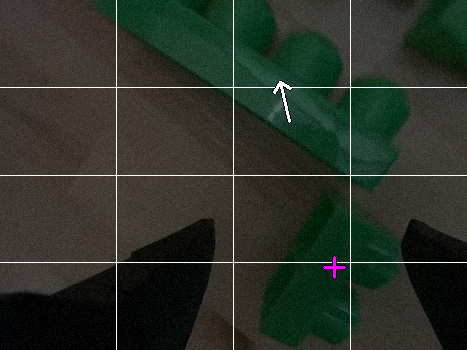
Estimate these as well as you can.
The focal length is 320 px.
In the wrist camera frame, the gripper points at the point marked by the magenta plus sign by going down.
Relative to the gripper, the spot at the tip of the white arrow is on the left.
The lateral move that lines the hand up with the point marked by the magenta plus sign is 0.008 m to the right.
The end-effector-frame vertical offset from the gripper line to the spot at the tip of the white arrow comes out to 0.048 m up.
